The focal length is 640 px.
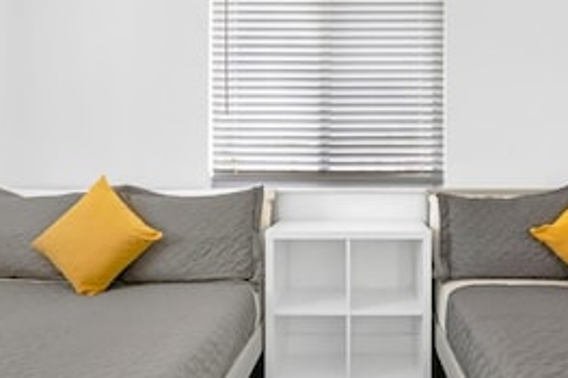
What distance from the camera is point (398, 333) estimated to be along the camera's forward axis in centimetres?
320

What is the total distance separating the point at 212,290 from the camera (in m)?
2.66

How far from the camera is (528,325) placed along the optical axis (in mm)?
1963

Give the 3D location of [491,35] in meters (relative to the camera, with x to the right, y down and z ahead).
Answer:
(1.08, -0.79, 3.18)

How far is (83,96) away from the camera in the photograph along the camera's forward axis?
3.48m

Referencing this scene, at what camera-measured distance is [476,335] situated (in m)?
2.02

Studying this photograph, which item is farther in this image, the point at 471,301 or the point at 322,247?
the point at 322,247

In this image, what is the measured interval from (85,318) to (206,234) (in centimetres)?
78

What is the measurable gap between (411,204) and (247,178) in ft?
2.82

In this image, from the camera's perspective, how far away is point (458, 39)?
320cm

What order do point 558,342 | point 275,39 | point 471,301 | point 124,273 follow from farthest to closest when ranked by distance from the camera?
point 275,39, point 124,273, point 471,301, point 558,342

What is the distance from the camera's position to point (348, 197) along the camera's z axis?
128 inches

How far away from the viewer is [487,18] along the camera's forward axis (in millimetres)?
3183

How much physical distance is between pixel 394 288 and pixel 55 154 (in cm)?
188

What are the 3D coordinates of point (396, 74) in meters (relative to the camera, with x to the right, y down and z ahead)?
(0.59, -0.60, 3.28)

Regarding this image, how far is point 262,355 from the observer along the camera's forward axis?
3.06m

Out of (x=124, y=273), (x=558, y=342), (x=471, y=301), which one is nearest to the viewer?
(x=558, y=342)

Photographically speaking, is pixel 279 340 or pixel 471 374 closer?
pixel 471 374

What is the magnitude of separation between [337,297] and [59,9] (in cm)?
206

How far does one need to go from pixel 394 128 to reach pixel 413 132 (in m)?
0.10

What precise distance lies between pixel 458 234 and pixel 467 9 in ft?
3.96

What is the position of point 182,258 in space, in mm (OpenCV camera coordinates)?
(-415, 292, 2848)
